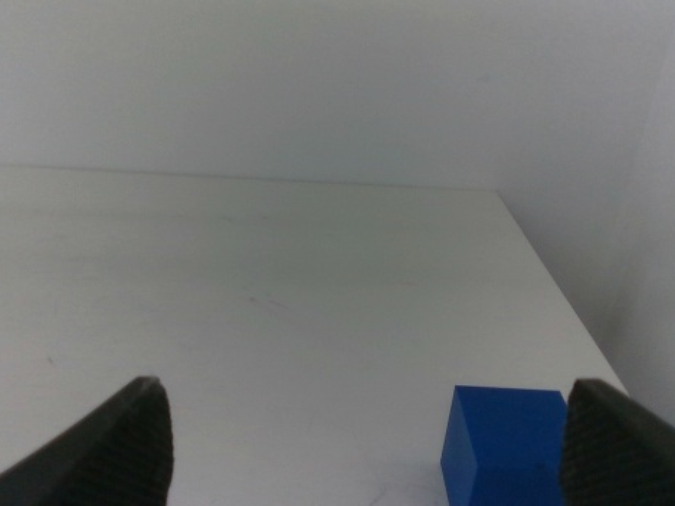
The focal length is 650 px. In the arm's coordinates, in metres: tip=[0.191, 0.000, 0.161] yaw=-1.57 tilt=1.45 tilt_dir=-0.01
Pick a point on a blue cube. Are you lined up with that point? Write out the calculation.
Blue cube: at (497, 444)
Where the gripper would land if lowered vertically: below the picture
Error right in the picture ≈ 0.070 m
Error up in the picture ≈ 0.110 m
Picture right, in the arm's axes = (cos(yaw), sin(yaw)) = (cos(-1.57), sin(-1.57)) = (0.001, -1.000)
Picture up, in the arm's axes = (-sin(yaw), cos(yaw)) = (1.000, 0.001)
Move = error right × picture right + error up × picture up = 0.070 × (0.001, -1.000) + 0.110 × (1.000, 0.001) = (0.110, -0.070) m
Target = tip + move = (0.191, 0.000) + (0.110, -0.070) = (0.301, -0.070) m
Distance to move = √(0.110² + (-0.070)²) = 0.130 m
Lined up (within 0.02 m)? 0.130 ≥ 0.02, so no
